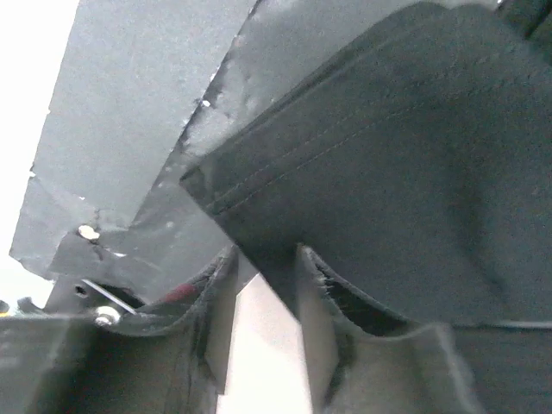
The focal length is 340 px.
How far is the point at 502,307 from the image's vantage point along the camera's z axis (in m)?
0.137

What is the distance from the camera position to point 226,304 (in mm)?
94

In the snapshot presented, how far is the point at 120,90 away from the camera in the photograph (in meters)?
0.126

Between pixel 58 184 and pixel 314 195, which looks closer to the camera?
pixel 314 195

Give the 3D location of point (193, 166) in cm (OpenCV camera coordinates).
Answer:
(-3.3, -1.7, 13.5)

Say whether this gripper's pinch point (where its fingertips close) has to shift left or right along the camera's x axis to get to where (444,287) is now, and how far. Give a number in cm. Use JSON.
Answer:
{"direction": "right", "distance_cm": 7.3}

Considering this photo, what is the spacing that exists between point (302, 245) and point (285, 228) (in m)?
0.010

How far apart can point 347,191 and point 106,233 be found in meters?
0.114

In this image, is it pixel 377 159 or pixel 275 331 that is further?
pixel 275 331

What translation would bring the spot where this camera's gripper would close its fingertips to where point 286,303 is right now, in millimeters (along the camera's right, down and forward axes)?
(9, 23, 9)

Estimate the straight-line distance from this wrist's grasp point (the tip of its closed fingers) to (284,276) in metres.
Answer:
0.012

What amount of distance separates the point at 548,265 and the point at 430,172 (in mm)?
58

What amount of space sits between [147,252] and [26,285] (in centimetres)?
9.1

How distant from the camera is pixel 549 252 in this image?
4.80 inches

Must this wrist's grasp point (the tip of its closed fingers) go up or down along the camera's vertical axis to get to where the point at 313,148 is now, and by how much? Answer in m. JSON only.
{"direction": "up", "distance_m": 0.042}

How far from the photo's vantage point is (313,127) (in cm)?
11.8

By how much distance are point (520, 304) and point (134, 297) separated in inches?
7.11

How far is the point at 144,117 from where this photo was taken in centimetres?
12.9

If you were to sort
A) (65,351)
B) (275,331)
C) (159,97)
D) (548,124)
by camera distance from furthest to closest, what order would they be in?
(275,331) > (159,97) > (548,124) > (65,351)

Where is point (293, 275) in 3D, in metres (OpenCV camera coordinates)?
(0.008, 0.029, 0.150)

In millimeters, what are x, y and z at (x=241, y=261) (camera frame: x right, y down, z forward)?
(-16, 24, 155)

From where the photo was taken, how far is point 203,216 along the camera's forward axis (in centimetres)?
14.5

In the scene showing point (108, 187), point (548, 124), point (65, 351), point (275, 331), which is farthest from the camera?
point (275, 331)

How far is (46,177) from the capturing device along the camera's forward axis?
15.3cm

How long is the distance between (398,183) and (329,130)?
3.2 centimetres

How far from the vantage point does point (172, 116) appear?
127 mm

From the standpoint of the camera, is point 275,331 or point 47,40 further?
point 275,331
